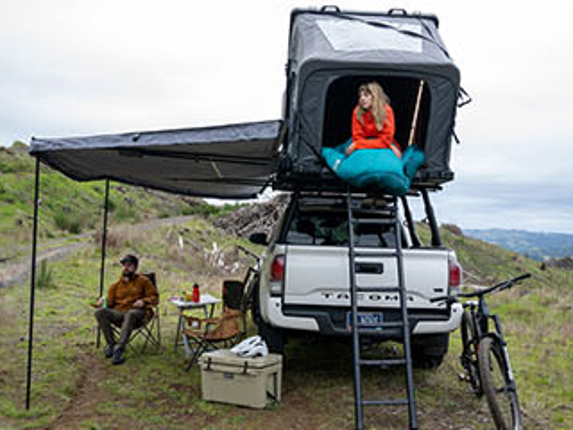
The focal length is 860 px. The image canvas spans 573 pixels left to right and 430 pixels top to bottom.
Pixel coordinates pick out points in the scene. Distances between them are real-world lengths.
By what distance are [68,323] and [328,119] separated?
5.55 meters

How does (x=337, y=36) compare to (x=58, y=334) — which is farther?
(x=58, y=334)

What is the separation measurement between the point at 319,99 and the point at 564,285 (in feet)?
98.0

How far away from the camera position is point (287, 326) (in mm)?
7395

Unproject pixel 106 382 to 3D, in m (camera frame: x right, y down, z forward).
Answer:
(-1.78, 1.68, 8.79)

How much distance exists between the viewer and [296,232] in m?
8.72

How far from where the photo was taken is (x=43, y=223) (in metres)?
30.6

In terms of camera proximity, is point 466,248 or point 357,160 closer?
point 357,160

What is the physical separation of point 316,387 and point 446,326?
157 centimetres

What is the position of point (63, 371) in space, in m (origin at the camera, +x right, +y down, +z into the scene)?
(-2.33, 1.65, 9.25)

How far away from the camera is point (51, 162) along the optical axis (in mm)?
8420

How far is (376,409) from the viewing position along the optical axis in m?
7.52

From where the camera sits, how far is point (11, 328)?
12.0 m

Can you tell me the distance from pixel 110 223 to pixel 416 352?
1128 inches

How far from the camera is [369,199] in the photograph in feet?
27.6

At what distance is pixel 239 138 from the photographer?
7.68 m

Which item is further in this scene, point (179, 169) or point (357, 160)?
point (179, 169)

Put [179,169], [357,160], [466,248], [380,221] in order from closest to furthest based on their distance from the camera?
[357,160]
[380,221]
[179,169]
[466,248]

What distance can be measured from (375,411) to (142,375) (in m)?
2.75

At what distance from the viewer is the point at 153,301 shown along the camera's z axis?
991cm

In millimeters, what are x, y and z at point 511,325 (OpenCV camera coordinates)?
(3785, 1827, 14227)

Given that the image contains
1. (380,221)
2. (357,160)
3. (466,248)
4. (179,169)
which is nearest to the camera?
(357,160)

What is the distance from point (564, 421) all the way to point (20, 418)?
4.71 meters
